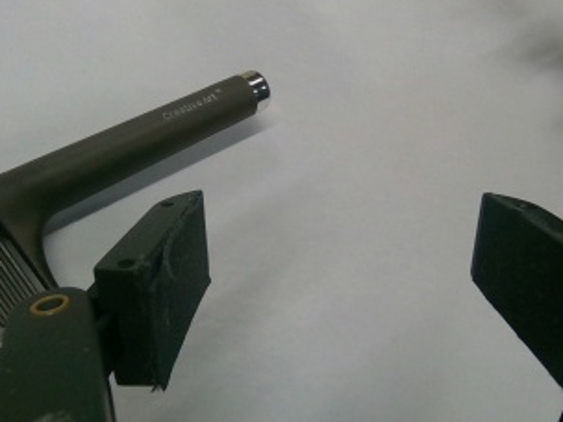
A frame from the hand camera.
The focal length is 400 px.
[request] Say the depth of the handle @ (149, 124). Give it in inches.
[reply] 6 in
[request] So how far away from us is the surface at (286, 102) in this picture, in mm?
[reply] 209 mm
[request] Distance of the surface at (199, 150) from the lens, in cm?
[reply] 18 cm
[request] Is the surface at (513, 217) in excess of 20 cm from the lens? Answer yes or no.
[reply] no
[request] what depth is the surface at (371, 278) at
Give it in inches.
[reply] 7 in
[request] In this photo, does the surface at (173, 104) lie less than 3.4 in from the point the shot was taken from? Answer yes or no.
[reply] no
